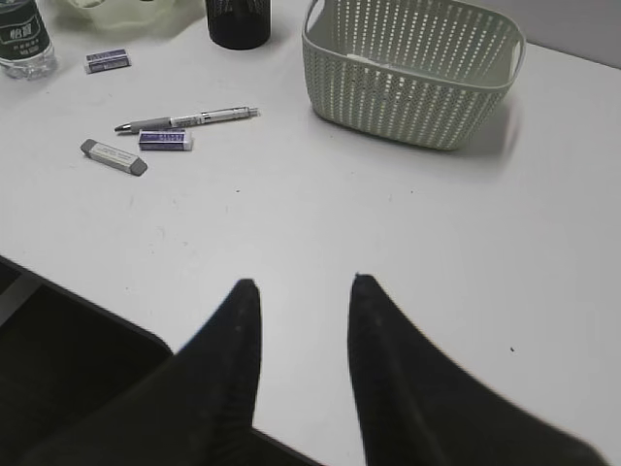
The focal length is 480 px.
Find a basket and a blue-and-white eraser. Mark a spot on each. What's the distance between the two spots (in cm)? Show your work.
Basket: pixel (417, 77), depth ≈ 41.7 cm
Blue-and-white eraser: pixel (114, 58), depth ≈ 54.2 cm
Offset across the image ≈ 32.0 cm
Depth offset = 54.2 - 41.7 = 12.5 cm
Straight-line distance = sqrt(offset across the image^2 + depth offset^2) = sqrt(32.0^2 + 12.5^2) = 34.4 cm
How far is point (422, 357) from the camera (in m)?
0.082
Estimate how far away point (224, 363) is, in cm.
8.0
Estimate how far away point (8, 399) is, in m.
1.043
